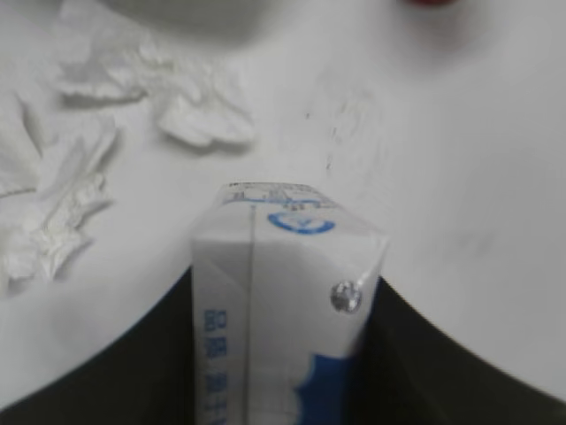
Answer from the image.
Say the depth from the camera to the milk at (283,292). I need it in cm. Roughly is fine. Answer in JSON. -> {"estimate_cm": 8}
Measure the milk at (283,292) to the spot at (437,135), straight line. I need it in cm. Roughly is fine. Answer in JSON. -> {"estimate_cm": 21}
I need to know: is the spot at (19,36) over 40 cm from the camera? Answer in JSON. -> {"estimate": false}
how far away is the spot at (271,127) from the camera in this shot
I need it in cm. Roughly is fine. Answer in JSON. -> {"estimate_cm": 24}
